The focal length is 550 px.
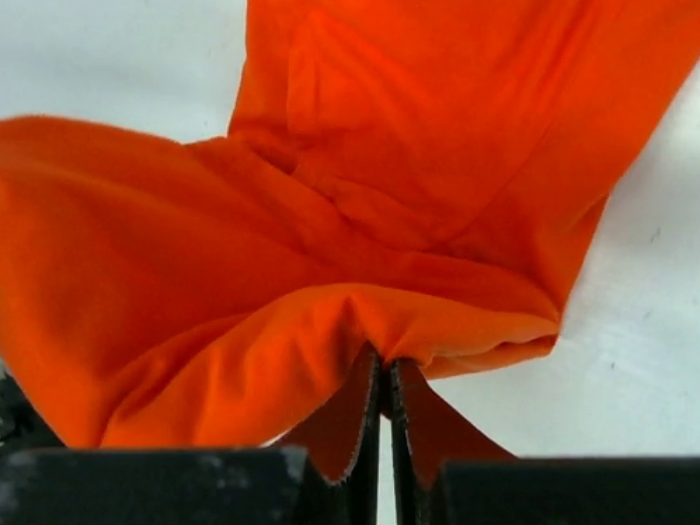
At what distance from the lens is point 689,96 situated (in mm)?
224

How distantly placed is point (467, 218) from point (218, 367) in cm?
15.5

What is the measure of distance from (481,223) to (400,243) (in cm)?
4.3

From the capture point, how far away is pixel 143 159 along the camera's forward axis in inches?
8.89

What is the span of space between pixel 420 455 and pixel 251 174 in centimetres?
23.5

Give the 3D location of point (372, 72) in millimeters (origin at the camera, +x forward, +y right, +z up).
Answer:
(281, 12, 96)

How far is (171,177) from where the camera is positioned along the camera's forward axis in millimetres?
228

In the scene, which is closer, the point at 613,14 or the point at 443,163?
the point at 613,14

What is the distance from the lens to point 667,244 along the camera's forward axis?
0.239 m

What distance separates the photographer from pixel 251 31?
31.7 cm

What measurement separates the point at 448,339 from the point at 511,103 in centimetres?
14.6

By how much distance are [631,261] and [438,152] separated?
10.6 cm

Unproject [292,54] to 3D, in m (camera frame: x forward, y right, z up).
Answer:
(0.303, -0.031, 0.113)

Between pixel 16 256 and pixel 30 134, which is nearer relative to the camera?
pixel 16 256

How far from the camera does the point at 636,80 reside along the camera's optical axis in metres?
0.222

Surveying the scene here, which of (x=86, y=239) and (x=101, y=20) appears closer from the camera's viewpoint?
(x=86, y=239)

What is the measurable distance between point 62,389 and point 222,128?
22.7 centimetres

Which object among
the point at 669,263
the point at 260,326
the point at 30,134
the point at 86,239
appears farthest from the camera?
the point at 669,263

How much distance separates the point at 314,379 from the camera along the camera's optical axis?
0.491 feet

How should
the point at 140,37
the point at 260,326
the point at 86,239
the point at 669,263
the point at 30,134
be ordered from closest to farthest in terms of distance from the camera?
the point at 260,326, the point at 86,239, the point at 30,134, the point at 669,263, the point at 140,37

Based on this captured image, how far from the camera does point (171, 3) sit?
0.357 m

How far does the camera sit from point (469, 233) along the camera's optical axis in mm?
271

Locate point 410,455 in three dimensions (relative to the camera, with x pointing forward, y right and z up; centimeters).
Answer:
(7.6, 0.8, -2.7)
